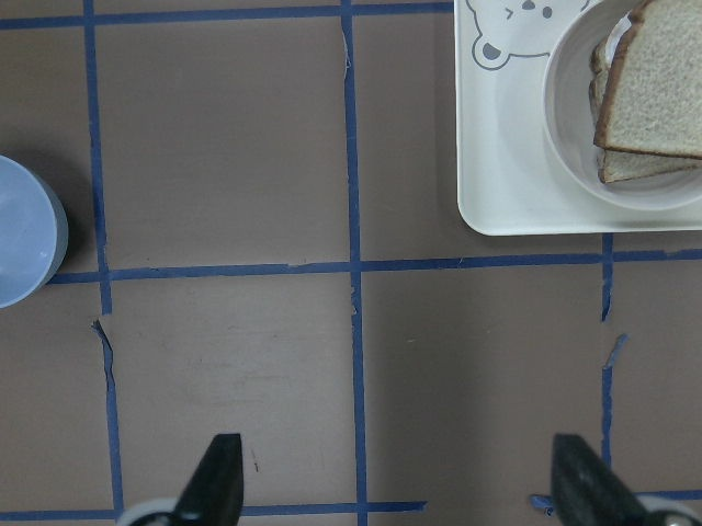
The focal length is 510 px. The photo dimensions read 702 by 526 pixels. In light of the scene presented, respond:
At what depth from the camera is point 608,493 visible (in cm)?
11.4

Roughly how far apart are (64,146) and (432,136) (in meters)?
0.347

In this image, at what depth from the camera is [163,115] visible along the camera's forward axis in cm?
47.7

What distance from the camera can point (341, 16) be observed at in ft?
1.547

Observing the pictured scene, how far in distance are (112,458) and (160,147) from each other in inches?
12.04

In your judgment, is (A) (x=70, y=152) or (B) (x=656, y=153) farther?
(A) (x=70, y=152)

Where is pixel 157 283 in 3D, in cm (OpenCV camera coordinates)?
(-18.8, 1.7, 48.6)

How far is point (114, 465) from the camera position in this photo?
497 mm

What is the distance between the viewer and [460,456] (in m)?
0.495

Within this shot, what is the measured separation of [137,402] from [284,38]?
1.227ft

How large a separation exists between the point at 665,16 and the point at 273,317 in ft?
1.407

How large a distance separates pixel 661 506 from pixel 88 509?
1.834ft

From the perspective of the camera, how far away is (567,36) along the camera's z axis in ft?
1.498

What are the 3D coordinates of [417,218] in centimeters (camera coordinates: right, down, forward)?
(6.0, -4.4, 48.2)

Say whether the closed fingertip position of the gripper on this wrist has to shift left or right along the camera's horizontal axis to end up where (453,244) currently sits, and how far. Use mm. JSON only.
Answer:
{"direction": "right", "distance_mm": 82}

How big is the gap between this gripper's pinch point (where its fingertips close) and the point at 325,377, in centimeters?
33.8

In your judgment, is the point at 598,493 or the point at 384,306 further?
the point at 384,306

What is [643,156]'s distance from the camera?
46.2 centimetres

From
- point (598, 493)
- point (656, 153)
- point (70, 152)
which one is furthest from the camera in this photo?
point (70, 152)

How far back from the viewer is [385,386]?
492 millimetres

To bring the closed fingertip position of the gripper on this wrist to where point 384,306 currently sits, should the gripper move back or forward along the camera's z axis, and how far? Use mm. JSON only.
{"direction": "forward", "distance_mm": 327}

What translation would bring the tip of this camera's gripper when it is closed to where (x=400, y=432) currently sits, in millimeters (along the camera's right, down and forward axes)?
(33, 105, 334)

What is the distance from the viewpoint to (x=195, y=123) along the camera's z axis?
0.477 m

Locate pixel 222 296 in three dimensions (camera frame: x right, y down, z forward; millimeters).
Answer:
(-126, 30, 487)

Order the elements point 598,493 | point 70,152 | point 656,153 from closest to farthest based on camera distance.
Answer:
point 598,493, point 656,153, point 70,152

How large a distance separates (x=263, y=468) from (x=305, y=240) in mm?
227
